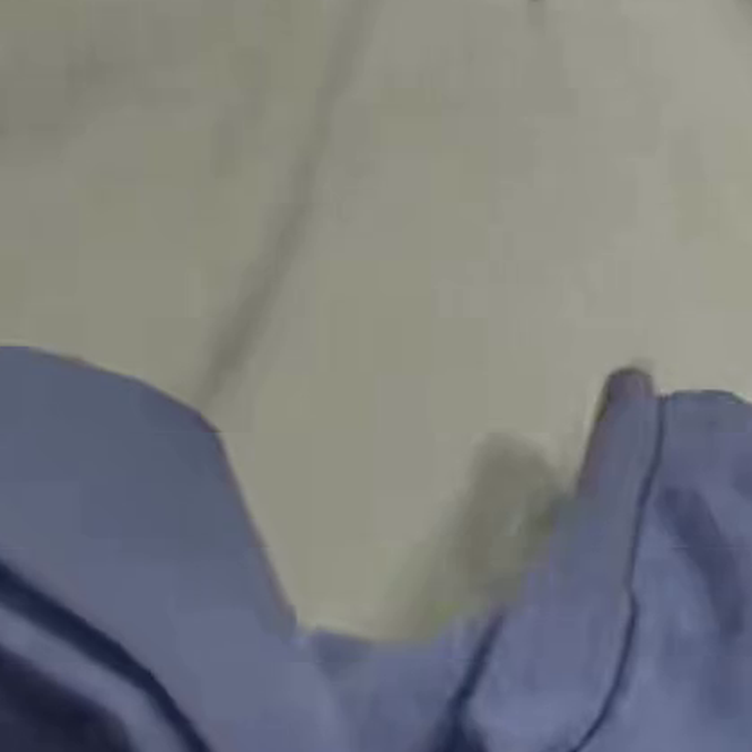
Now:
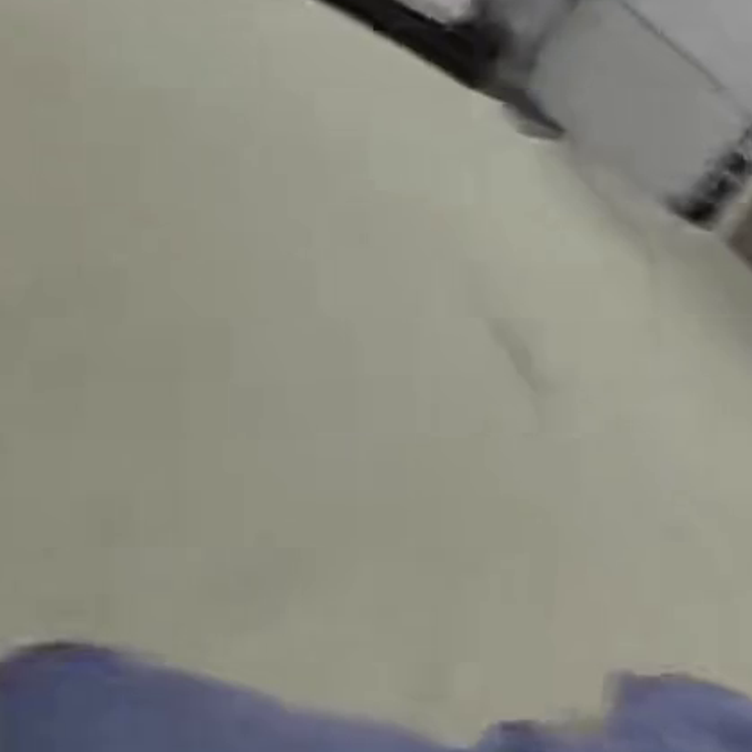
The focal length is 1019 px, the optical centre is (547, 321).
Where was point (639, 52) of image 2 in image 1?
out of view
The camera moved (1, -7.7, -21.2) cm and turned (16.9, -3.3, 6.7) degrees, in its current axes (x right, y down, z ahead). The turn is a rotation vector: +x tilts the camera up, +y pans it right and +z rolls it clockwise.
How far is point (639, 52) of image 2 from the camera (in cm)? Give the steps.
Same point in image 1: out of view, so can't triangulate
Depth by eye ≈ 350.7 cm
